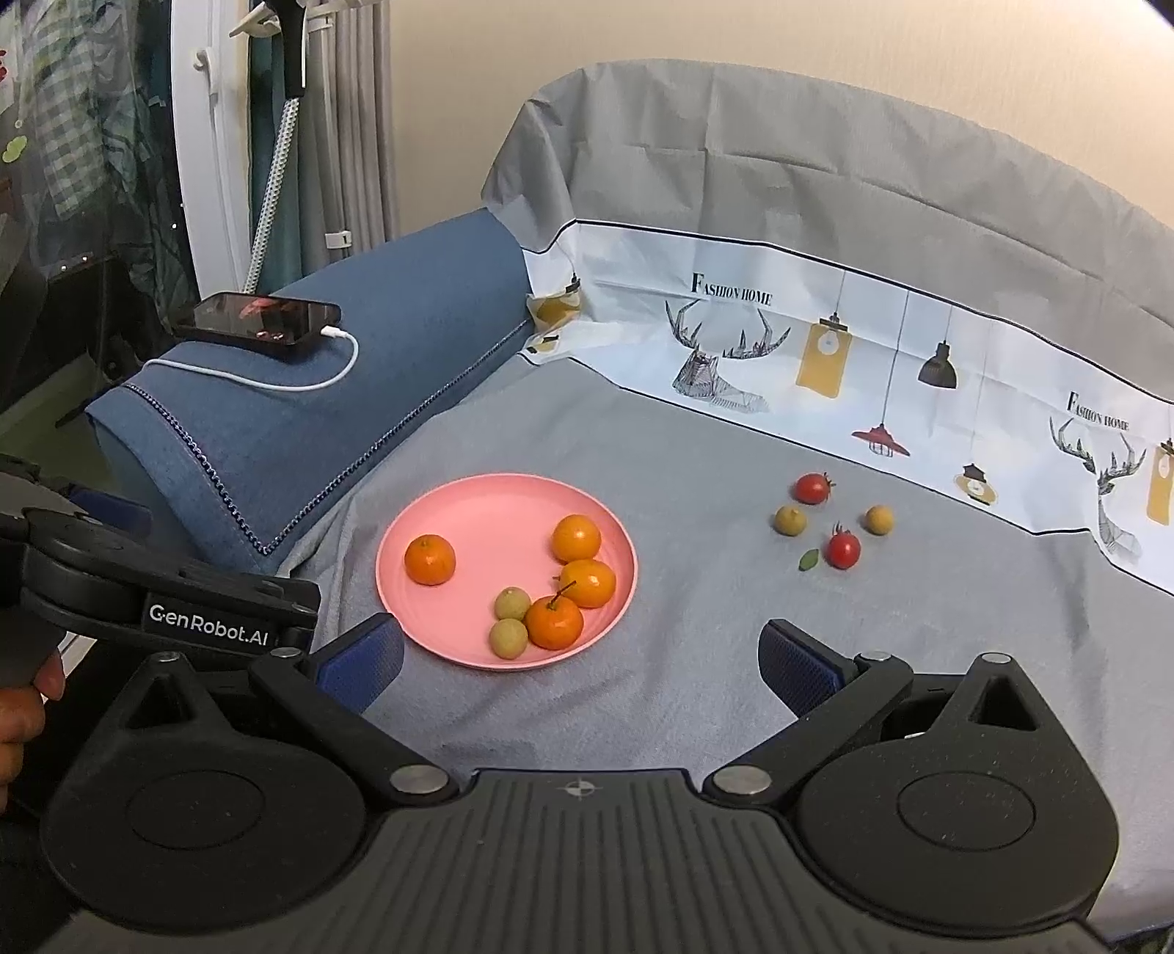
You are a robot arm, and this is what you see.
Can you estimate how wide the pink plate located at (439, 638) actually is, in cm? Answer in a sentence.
The true width of the pink plate located at (439, 638) is 19.8 cm.
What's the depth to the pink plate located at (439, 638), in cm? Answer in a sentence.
Measured from the camera, the pink plate located at (439, 638) is 37.3 cm away.
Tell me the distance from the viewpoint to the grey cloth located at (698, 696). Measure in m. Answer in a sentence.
From the lens, the grey cloth located at (698, 696) is about 0.354 m away.
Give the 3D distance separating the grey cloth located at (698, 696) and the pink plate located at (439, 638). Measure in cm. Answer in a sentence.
Measured in 3D, the distance from the grey cloth located at (698, 696) to the pink plate located at (439, 638) is 18.5 cm.
